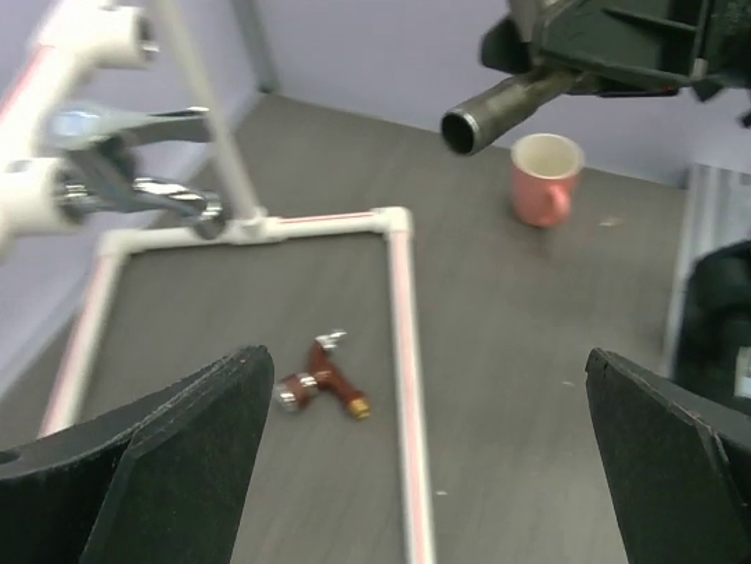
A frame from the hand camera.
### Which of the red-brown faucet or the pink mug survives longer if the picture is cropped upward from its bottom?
The pink mug

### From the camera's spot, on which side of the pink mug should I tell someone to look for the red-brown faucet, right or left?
Left

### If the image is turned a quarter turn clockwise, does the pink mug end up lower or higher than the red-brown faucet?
Lower

